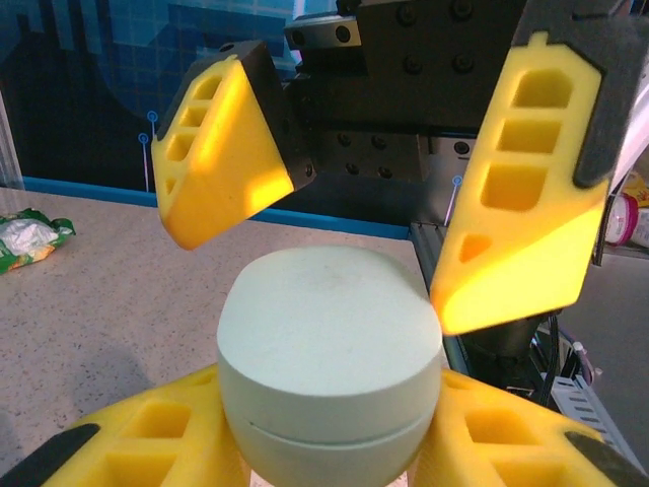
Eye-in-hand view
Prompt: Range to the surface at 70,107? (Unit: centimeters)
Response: Around 64.8 centimeters

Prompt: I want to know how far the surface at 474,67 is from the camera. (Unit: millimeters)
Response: Around 118 millimeters

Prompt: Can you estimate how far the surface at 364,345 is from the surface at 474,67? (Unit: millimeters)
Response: Around 97 millimeters

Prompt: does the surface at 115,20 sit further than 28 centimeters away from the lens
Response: Yes

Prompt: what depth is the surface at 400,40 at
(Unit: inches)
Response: Around 4.8 inches

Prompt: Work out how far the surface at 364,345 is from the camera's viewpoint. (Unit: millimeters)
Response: Around 61 millimeters

